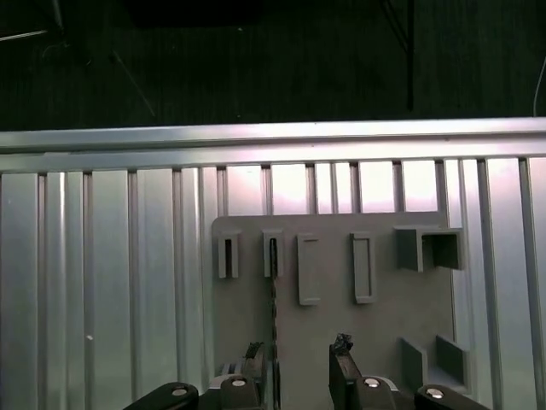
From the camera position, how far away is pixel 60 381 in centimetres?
28.8

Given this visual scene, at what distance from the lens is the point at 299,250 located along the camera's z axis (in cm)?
28.2

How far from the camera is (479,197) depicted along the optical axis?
308 millimetres

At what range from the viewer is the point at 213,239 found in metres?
0.291

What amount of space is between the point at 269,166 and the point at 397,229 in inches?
4.92

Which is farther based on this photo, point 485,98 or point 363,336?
point 485,98

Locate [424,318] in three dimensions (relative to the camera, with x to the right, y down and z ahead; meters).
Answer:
(0.133, 0.094, 0.292)

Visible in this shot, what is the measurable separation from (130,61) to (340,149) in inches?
40.78

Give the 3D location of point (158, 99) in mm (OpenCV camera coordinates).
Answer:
(-366, -354, 1086)

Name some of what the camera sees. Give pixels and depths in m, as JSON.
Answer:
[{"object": "grey holder", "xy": [401, 312], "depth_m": 0.292}, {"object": "grey fixture", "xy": [333, 283], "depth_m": 0.291}]

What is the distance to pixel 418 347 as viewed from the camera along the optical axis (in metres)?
0.263

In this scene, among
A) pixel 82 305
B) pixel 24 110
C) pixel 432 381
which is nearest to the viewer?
pixel 432 381

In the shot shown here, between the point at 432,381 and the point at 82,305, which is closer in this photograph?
the point at 432,381

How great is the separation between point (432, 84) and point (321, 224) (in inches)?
41.36

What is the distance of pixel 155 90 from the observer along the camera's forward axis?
3.570 feet

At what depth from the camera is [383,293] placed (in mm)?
293

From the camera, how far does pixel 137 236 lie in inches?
11.64

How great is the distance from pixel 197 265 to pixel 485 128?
0.290 meters
